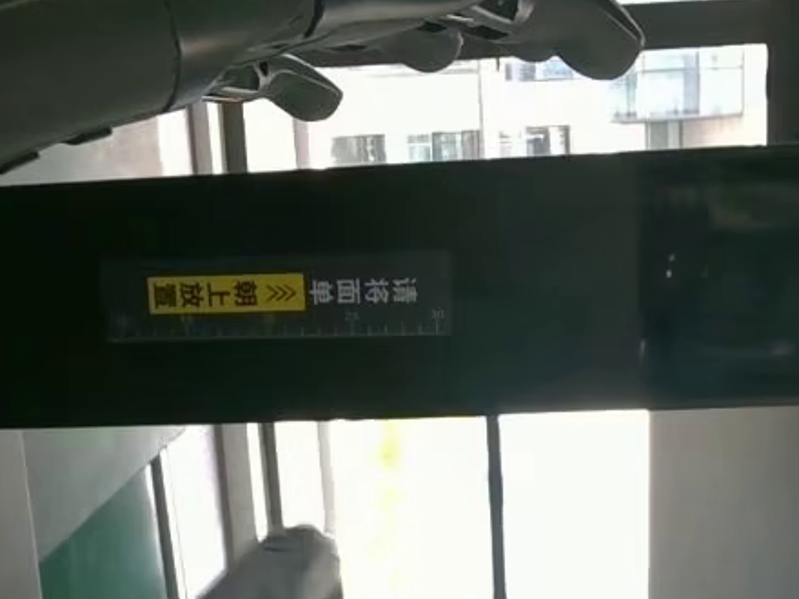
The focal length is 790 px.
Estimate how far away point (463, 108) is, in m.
2.74
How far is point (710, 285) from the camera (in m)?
0.44
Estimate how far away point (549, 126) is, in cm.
272.9
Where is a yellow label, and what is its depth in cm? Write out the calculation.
Location: (247, 293)
Edges: (147, 296), (303, 291)
Apparent size = √((303 - 147)² + (296 - 291)²) = 156 px
Physical size ≈ 9.3 cm
Depth = focal length × physical size / apparent size = 790 × 9.3 / 156 = 47.1 cm
